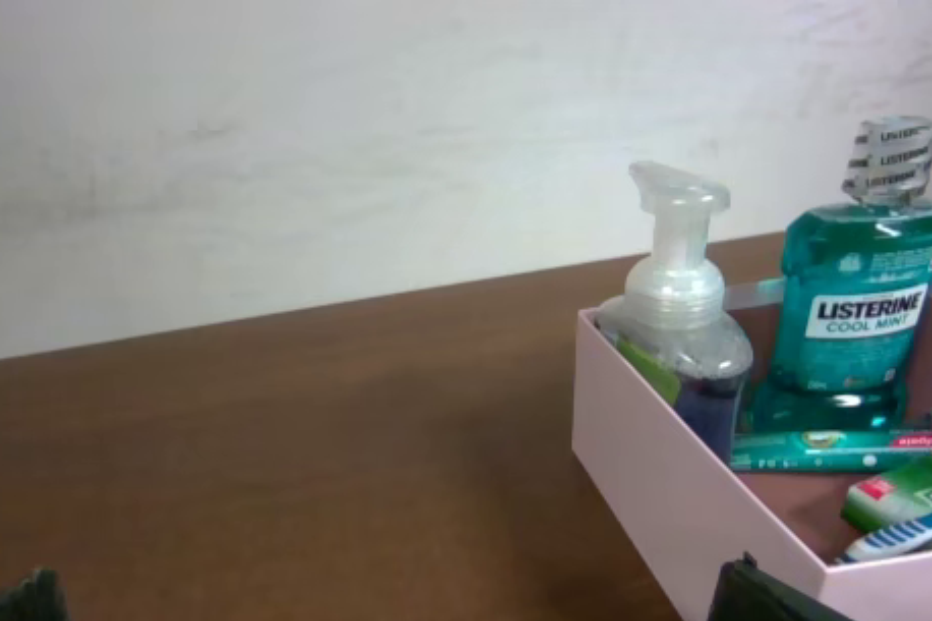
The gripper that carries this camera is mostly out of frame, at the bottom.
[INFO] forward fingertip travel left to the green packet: 17.8 cm.
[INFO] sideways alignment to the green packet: Right 24.8 cm.
